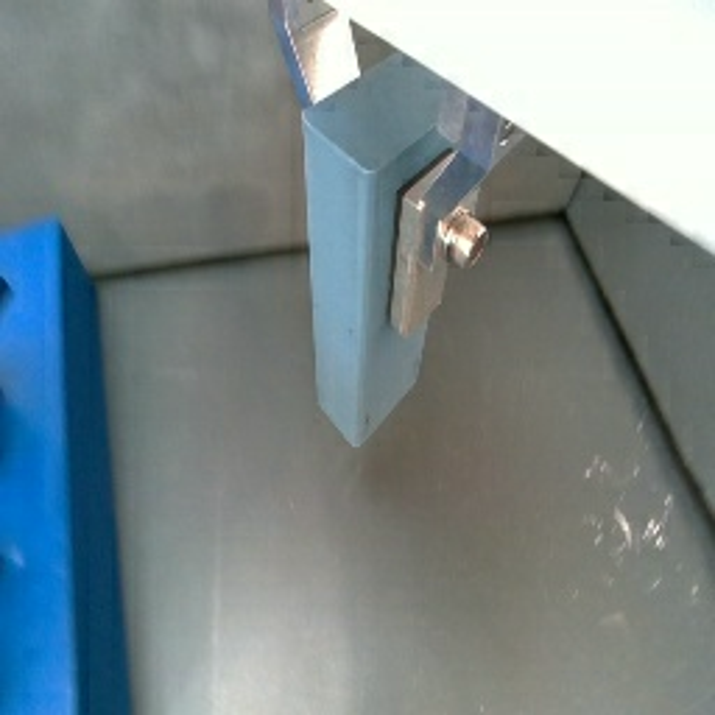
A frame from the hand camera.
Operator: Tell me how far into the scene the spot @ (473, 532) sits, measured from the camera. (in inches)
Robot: 8.8 in
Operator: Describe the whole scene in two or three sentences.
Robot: A block with flat, smooth sides is held between metal gripper fingers above a grey metal surface with raised walls. A solid-coloured object stands along the left edge, and a pale, blank shape covers the upper right corner. Some bright scratches or marks show on the surface at the lower right.
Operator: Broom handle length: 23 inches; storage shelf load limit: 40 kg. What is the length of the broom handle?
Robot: The broom handle is 23 inches long.
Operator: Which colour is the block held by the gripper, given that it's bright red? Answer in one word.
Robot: Blue-grey
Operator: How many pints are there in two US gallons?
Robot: 16 pints
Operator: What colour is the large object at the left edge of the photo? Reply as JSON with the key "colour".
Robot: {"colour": "blue"}
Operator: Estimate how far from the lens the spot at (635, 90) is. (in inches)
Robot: 2.3 in
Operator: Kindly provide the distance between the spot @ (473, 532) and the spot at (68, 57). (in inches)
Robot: 13.0 in
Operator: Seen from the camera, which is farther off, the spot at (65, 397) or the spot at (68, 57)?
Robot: the spot at (68, 57)
